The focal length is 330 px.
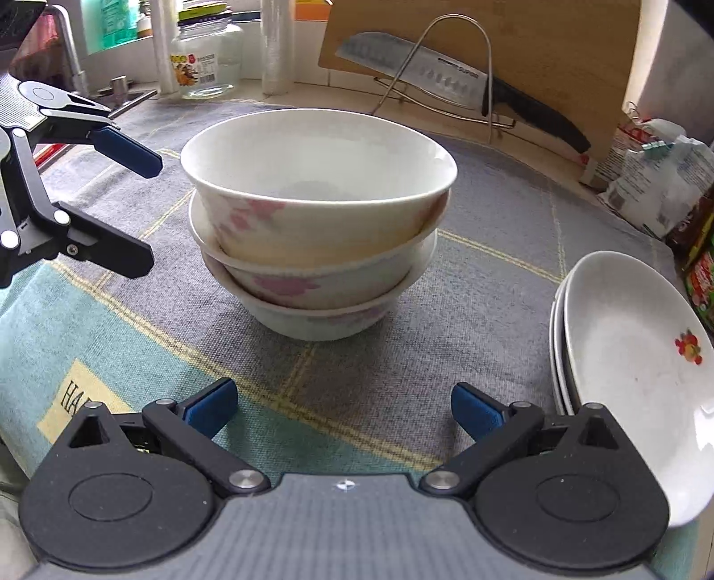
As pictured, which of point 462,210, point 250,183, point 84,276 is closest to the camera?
point 250,183

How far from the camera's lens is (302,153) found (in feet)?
0.541

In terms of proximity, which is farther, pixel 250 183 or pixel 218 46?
pixel 218 46

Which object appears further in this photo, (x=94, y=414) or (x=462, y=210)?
(x=462, y=210)

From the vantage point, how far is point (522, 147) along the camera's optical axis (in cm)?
35.3

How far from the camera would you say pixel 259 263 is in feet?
0.341

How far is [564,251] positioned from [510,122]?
0.546 feet

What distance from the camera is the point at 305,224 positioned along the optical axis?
3.46 inches

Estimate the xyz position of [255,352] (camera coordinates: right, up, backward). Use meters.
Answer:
(-0.047, -0.023, -0.168)

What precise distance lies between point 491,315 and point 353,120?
5.45 inches

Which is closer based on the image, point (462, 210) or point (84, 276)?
point (84, 276)

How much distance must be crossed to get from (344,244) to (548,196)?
0.296 metres

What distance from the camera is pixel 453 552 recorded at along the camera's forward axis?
36 millimetres

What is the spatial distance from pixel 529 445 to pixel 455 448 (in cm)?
7.2

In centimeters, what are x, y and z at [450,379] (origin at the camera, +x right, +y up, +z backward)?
(5.5, -3.7, -16.5)

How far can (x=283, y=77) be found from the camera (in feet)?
1.237

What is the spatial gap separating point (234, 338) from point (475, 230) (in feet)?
0.615

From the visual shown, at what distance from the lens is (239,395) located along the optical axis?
15.3 centimetres

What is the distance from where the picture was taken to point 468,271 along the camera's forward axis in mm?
212

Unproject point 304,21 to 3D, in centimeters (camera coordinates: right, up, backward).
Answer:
(-5.9, 40.9, -34.5)

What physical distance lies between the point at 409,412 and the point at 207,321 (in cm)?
11.8

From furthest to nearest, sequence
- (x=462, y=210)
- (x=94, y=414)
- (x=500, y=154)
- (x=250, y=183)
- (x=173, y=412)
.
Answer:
(x=500, y=154) → (x=462, y=210) → (x=250, y=183) → (x=173, y=412) → (x=94, y=414)

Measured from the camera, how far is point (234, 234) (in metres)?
0.101
